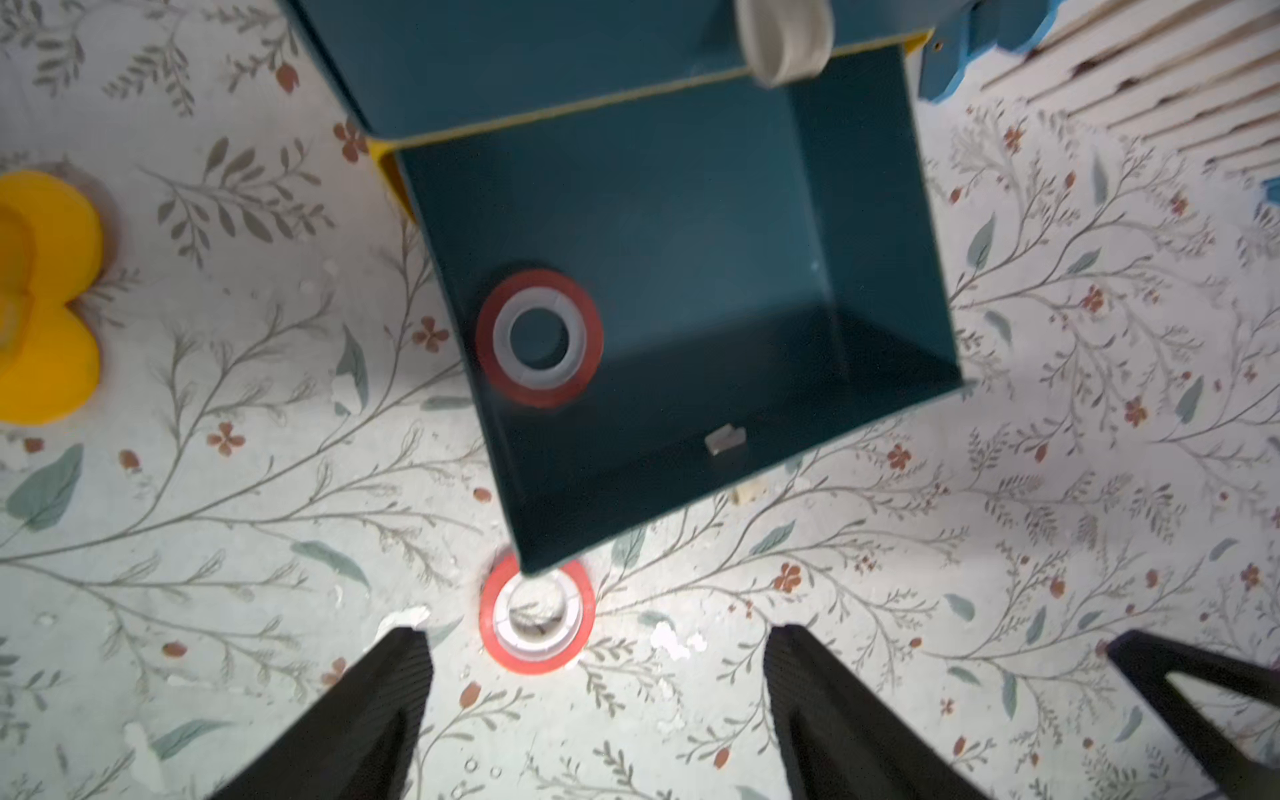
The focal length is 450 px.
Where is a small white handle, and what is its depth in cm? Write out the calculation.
Location: (784, 29)
Endpoints: (740, 44), (833, 44)
Size in pixels = 833 - 740 = 93 px
True size ~ 1.8 cm
Distance = focal length * true size / size in pixels = 450 * 1.8 / 93 = 8.7 cm
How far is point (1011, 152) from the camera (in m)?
0.25
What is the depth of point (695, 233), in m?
0.21
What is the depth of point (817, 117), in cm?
20.6
